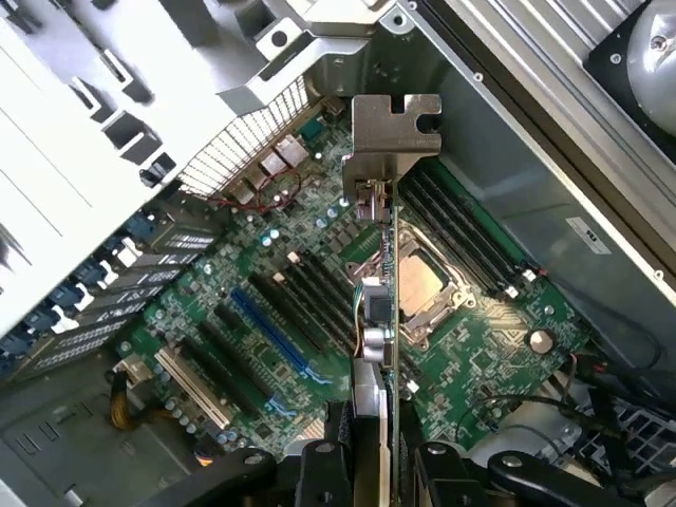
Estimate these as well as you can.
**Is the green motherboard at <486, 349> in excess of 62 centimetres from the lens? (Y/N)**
N

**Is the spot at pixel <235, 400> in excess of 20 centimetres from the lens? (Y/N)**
Y

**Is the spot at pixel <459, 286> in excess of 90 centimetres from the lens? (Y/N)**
N

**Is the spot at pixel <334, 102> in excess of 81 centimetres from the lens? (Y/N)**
N

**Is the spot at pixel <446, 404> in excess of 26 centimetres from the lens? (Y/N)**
Y

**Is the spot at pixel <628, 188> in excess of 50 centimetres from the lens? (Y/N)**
N

